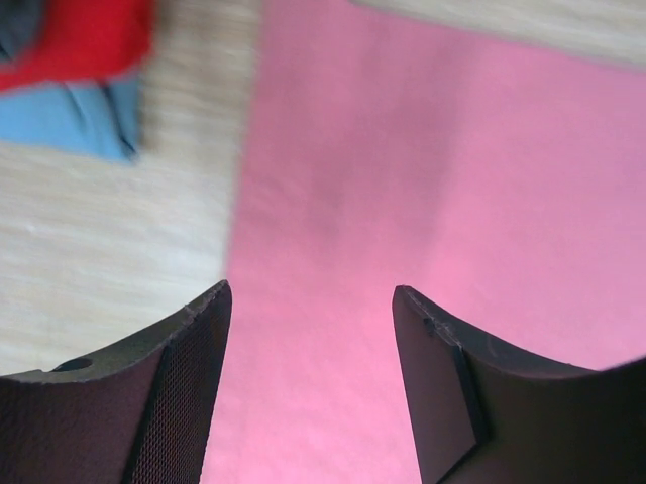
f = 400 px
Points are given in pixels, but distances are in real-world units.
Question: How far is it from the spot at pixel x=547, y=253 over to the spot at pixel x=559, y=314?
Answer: Close to 3.8 cm.

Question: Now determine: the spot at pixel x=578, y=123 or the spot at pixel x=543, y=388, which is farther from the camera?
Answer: The spot at pixel x=578, y=123 is the farther one.

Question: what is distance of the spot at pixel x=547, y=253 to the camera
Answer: The depth is 21.3 cm.

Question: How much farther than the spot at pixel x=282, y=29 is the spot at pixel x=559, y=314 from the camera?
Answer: It's 3.3 cm deeper.

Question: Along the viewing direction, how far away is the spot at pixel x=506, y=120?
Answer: Depth: 19.5 cm.

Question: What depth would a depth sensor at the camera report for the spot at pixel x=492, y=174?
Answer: I'd say 20.3 cm.

